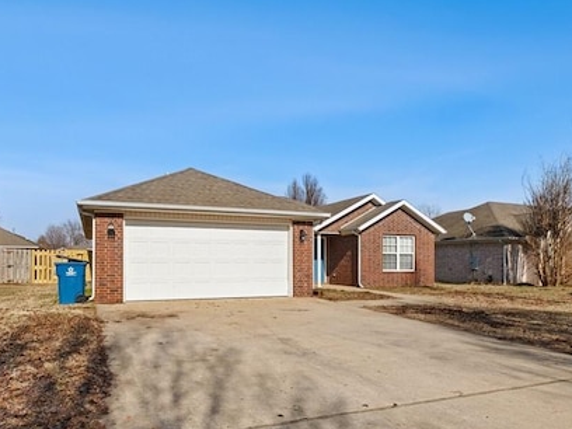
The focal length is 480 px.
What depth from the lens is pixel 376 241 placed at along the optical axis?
2175cm

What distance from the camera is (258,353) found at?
686 cm

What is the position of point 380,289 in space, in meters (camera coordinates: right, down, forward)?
(3.94, 3.17, 20.48)

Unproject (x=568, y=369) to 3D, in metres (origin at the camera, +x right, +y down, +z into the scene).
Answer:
(3.64, 2.01, 6.40)

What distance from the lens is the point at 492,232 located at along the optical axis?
26415mm

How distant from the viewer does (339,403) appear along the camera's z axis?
15.5ft

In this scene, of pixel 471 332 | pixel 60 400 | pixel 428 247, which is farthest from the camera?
pixel 428 247

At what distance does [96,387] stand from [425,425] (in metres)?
3.33

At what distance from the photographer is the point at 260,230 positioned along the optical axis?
14697 mm

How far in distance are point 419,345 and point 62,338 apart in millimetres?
5743

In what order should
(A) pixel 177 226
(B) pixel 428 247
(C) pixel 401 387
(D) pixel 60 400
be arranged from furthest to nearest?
(B) pixel 428 247 > (A) pixel 177 226 > (C) pixel 401 387 > (D) pixel 60 400

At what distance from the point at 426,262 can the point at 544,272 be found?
5.72m

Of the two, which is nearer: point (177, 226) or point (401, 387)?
point (401, 387)

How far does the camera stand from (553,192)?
23.2 metres

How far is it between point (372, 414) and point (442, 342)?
406 centimetres

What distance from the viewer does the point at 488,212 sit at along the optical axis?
2868 cm

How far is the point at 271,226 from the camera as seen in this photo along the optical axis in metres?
14.8

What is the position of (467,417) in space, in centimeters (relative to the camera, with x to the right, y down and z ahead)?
(164, 184, 443)

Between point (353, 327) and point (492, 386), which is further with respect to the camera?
point (353, 327)

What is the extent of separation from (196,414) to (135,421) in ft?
1.79

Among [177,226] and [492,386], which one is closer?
[492,386]

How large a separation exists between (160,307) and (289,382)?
717 centimetres

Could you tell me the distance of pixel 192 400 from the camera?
4.73 meters
